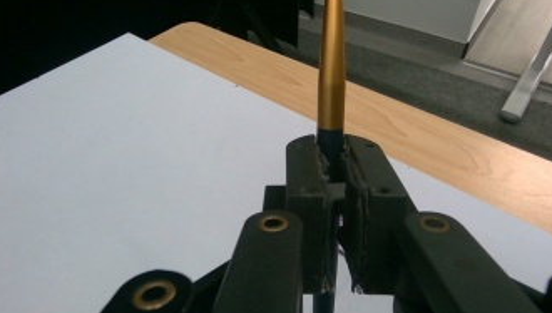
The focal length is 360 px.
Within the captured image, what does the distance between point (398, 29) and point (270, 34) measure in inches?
24.16

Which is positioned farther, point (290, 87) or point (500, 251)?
point (290, 87)

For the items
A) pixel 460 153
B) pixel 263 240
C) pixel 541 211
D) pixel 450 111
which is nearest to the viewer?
pixel 263 240

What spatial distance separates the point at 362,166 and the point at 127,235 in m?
0.23

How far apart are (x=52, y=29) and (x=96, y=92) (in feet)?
2.22

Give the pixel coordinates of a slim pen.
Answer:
(330, 57)

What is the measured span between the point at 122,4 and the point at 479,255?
119.6cm

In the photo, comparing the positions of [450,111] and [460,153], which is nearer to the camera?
[460,153]

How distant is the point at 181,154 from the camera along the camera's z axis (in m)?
0.33

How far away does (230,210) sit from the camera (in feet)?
0.93

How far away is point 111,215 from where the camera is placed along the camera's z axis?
288 mm

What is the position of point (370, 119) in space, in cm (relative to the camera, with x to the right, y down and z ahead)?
(9.9, -3.8, 37.5)

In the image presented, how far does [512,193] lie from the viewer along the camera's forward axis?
0.983ft

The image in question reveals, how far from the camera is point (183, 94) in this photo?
1.272 feet

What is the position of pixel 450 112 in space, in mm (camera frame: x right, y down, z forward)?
(650, -161, 1311)

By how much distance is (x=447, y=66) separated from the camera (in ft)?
4.94

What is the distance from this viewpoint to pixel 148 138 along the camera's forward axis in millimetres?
345

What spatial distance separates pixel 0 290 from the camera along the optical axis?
0.828ft
